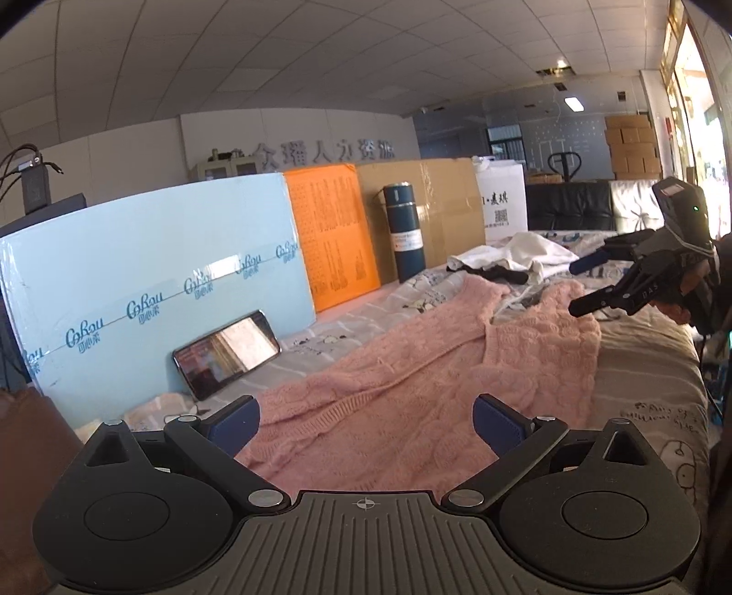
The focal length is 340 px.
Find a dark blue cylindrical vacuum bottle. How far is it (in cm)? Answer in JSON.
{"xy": [402, 218], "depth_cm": 69.9}
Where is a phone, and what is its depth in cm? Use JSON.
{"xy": [237, 348], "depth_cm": 45.3}
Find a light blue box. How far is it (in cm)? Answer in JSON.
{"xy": [108, 288], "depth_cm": 31.3}
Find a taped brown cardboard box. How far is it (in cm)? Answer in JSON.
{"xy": [448, 201], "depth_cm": 86.6}
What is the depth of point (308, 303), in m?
0.600
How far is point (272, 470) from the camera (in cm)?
23.1
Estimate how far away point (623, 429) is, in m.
0.073
